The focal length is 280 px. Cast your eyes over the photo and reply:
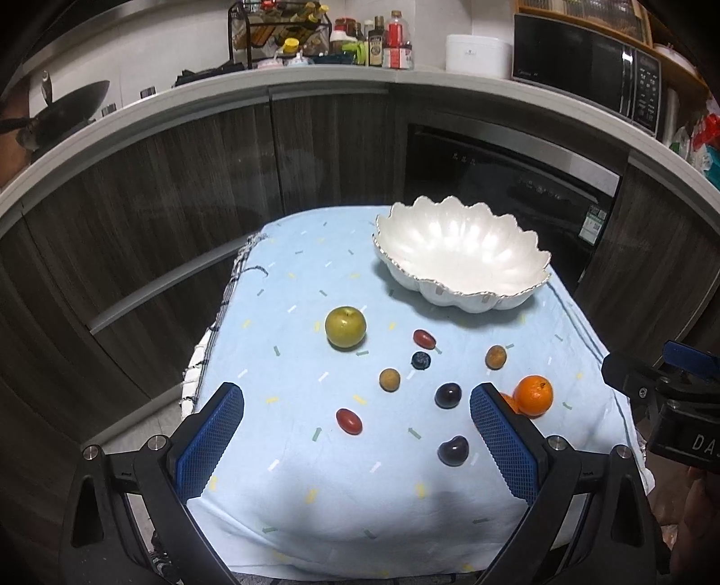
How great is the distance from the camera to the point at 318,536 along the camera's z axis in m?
0.174

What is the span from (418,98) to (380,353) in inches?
27.56

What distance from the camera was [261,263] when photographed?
1.459 feet

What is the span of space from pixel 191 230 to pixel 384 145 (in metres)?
0.583

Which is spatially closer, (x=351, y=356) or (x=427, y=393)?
(x=427, y=393)

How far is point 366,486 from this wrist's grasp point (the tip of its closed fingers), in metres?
0.148

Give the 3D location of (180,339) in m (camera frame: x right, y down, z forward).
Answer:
(-0.465, 0.089, 0.625)

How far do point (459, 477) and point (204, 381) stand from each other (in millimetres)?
294

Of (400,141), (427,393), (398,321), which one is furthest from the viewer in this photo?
(400,141)

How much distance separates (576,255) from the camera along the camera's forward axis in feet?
1.565

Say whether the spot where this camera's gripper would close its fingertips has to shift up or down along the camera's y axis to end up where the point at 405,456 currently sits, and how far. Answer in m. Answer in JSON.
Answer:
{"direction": "down", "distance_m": 0.106}

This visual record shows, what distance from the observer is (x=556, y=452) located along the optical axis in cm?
5.6

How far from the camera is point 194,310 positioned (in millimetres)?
617

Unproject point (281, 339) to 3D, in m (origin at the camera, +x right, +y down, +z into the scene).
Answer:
(-0.092, 0.042, 0.334)

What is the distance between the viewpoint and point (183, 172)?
0.429 meters

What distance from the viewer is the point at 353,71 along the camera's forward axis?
48.8 cm

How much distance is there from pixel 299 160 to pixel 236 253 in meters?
0.272

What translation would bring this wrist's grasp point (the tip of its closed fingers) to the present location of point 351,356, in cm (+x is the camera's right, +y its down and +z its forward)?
(-0.5, 2.3, 18.8)

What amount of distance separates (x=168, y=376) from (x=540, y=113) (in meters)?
1.149

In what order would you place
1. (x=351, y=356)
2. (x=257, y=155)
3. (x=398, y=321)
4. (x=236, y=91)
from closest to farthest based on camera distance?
(x=351, y=356) < (x=398, y=321) < (x=236, y=91) < (x=257, y=155)

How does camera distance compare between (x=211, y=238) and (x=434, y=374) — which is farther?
(x=211, y=238)

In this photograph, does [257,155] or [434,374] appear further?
[257,155]

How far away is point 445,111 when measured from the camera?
1.831 ft

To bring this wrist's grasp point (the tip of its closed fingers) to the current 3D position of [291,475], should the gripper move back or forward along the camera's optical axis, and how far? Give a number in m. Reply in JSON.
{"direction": "forward", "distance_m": 0.085}

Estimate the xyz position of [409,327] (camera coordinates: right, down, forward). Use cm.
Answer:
(6.9, 2.7, 34.8)

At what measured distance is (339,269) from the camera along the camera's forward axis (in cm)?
43.6

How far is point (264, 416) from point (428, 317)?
0.238 m
